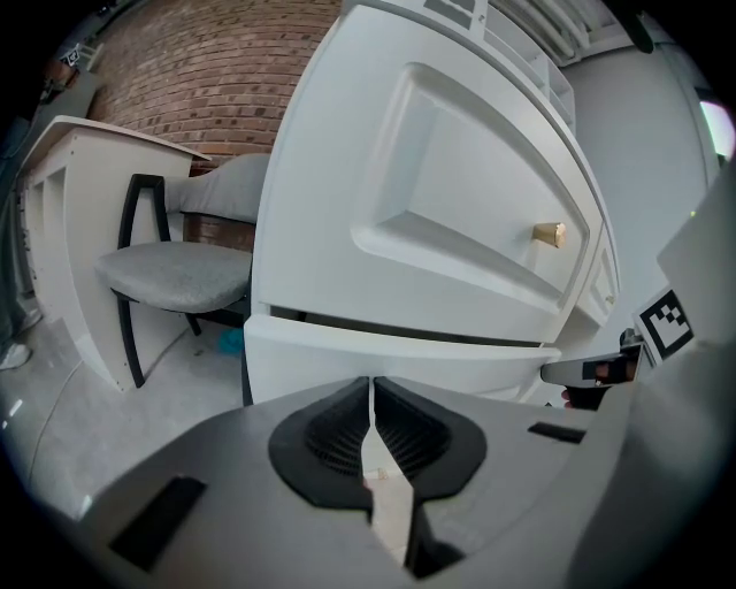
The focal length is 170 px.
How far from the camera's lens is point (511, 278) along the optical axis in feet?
0.417

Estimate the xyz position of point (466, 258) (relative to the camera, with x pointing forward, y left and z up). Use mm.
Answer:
(112, -68, 24)

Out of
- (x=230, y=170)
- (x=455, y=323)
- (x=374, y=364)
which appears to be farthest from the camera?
(x=230, y=170)

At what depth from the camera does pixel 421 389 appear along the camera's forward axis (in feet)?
0.286

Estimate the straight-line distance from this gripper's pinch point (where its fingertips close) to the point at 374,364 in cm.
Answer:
0.7

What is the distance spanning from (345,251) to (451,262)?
0.070 meters

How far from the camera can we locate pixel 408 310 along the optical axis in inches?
4.50

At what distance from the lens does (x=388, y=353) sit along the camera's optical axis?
0.111 metres

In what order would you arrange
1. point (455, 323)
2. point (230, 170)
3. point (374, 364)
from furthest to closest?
point (230, 170) → point (455, 323) → point (374, 364)

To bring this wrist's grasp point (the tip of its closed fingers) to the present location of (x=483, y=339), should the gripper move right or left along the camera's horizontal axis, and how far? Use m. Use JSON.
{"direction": "right", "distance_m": 0.101}

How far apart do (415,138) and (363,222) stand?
0.057 metres

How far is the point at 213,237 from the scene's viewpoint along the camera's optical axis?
59.6 cm

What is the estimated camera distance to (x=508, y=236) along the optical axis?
0.107 metres

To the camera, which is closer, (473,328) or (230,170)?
(473,328)

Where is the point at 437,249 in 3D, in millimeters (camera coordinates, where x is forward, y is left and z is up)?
(105, -43, 28)

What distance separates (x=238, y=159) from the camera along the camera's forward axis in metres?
0.446

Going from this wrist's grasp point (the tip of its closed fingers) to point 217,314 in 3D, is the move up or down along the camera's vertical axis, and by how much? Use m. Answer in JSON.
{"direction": "down", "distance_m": 0.055}

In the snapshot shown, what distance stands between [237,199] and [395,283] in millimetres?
662

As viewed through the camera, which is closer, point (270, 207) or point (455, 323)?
point (270, 207)

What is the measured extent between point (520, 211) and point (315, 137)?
14.6 centimetres

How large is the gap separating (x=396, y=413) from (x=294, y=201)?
0.403 ft

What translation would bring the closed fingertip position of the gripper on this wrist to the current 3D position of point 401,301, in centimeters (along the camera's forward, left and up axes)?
(0.1, -1.3, 4.7)

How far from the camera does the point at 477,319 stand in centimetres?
13.0

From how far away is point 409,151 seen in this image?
7.9 centimetres

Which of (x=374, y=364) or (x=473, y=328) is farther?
(x=473, y=328)

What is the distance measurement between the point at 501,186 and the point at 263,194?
5.89 inches

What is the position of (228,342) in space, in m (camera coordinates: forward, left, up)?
(0.589, 0.586, -0.208)
